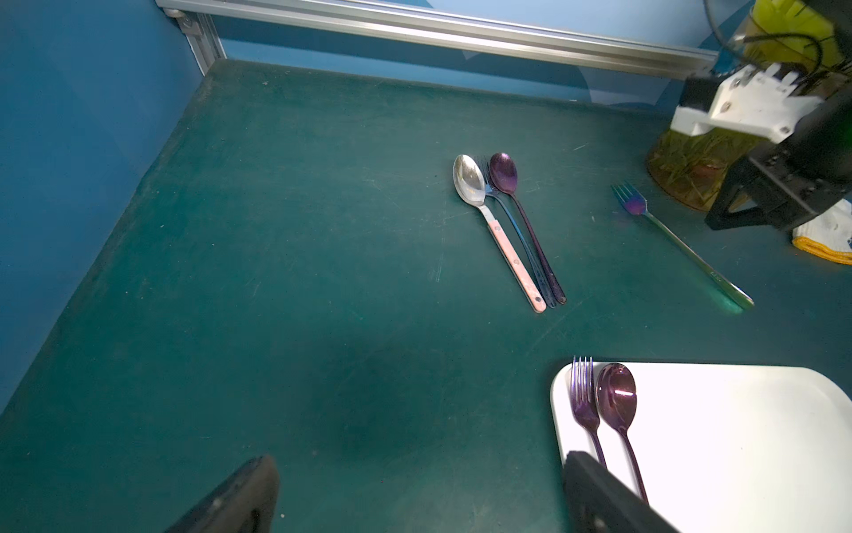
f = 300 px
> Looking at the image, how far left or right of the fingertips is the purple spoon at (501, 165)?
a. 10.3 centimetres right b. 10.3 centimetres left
a
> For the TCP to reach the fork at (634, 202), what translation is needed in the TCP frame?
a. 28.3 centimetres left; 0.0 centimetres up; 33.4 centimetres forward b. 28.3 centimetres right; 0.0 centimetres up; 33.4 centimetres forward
b
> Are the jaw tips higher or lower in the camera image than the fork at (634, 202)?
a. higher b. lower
b
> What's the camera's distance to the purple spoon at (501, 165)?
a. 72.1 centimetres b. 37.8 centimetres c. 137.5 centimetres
b
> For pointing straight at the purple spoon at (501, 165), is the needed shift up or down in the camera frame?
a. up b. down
a
